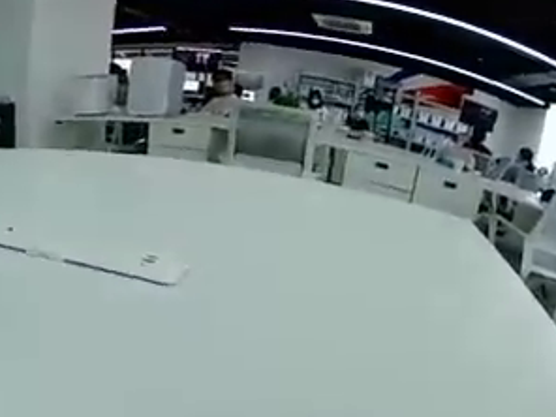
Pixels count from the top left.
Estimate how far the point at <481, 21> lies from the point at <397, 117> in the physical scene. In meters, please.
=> About 2.09 metres.
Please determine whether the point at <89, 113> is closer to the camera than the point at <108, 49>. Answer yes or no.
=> Yes
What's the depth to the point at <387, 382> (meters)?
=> Looks like 0.25 metres.
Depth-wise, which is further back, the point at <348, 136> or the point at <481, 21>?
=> The point at <481, 21> is more distant.
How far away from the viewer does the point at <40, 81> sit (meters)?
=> About 2.50 metres from the camera.
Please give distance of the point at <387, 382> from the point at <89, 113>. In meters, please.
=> It comes to 2.78 metres.
